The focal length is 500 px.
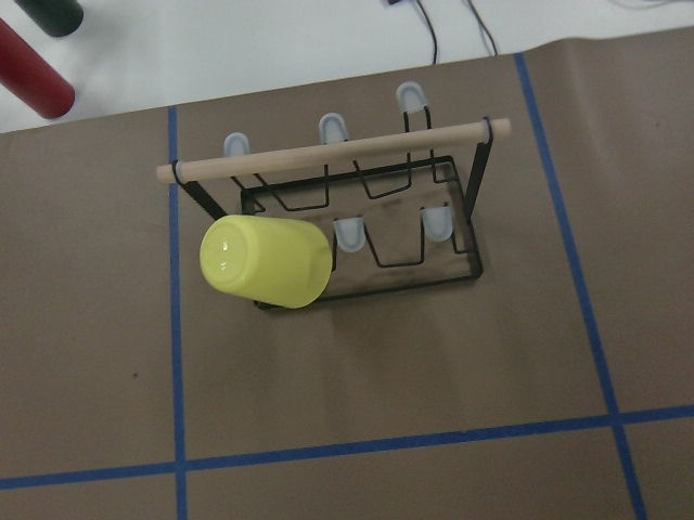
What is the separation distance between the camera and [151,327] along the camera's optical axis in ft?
1.70

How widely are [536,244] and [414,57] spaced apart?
341mm

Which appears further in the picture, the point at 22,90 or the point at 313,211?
the point at 22,90

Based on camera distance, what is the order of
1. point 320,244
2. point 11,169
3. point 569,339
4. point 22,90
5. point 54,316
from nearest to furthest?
point 320,244 < point 569,339 < point 54,316 < point 11,169 < point 22,90

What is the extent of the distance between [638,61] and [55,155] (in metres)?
0.66

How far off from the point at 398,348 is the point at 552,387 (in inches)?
5.68

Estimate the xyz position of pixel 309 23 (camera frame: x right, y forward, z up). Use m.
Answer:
(-0.054, 0.728, 0.346)

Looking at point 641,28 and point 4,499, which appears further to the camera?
point 641,28

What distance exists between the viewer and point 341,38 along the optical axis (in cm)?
71.5

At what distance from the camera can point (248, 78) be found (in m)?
0.71

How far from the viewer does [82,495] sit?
47.9 centimetres

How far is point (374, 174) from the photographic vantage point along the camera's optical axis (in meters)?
0.54

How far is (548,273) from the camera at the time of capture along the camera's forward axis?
48.9 cm

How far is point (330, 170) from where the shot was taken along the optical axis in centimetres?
54.7

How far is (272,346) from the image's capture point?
499 millimetres

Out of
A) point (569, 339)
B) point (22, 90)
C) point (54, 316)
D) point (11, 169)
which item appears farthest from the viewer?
point (22, 90)

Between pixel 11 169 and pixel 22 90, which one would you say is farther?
pixel 22 90

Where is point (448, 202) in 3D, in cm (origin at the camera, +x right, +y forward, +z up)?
(10.4, 51.9, 6.2)

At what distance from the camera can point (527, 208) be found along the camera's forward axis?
51.0cm

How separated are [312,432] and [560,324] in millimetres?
254

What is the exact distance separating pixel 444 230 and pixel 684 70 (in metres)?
0.39

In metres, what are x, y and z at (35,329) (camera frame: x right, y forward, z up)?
(-0.329, 0.530, -0.072)

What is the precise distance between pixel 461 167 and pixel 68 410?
1.545ft
